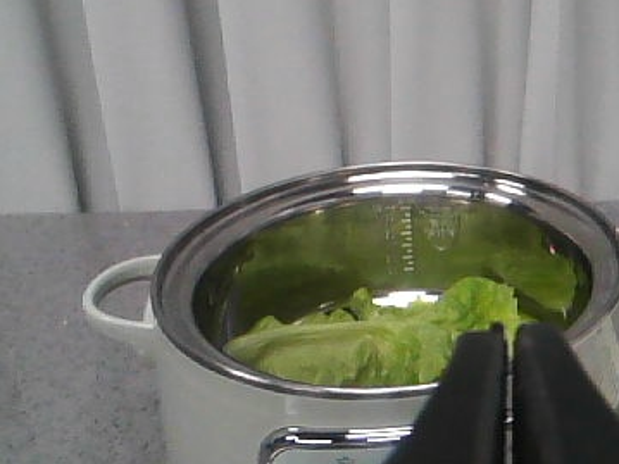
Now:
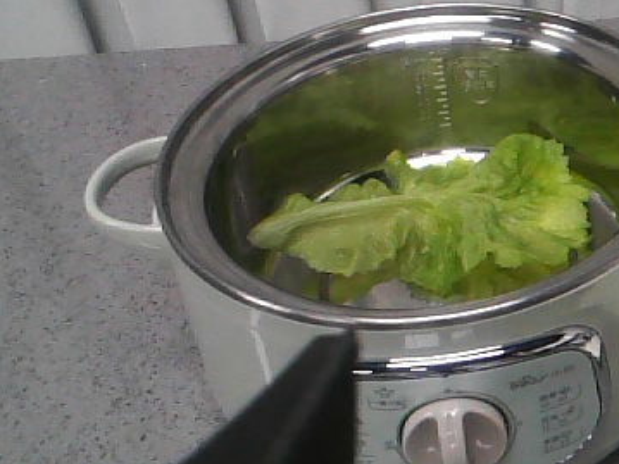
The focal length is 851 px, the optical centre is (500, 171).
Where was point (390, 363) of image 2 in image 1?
[349, 433]
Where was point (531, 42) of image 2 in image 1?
[487, 195]
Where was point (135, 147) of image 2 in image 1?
[130, 263]
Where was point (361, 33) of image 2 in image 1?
[345, 181]
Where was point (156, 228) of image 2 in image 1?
[148, 324]
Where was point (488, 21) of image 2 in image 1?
[452, 177]
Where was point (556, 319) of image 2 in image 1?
hidden
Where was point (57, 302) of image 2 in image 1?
[22, 425]
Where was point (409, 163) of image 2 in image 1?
[373, 300]
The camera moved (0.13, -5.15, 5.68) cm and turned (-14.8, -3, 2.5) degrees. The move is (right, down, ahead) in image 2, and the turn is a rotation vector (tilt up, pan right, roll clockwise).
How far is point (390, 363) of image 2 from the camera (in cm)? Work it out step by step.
Same point in image 1: (349, 433)
Lens distortion: small
Corrected for the turn = (349, 433) rotated by (14.8, 3, -2.5) degrees = (407, 209)
Shift in y = 209 − 363 = -154 px
Pixels from centre = 209 − 171 = 38 px
Depth = (focal length × move down − pixels from centre × move ahead) ÷ shift = (851 × (-5.15) − 38 × 5.68) ÷ (-154) = (-4382.65 − 215.84) ÷ (-154) = -4598.49 ÷ (-154) = 29.9 cm
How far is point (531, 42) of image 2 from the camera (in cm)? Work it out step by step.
Same point in image 1: (487, 195)
Lens distortion: small
Corrected for the turn = (487, 195) rotated by (14.8, 3, -2.5) degrees = (528, -29)
Shift in y = -29 − 42 = -71 px
Pixels from centre = -29 − 171 = -200 px
Depth = (focal length × move down − pixels from centre × move ahead) ÷ shift = (851 × (-5.15) − (-200) × 5.68) ÷ (-71) = (-4382.65 − (-1136)) ÷ (-71) = -3246.65 ÷ (-71) = 45.7 cm
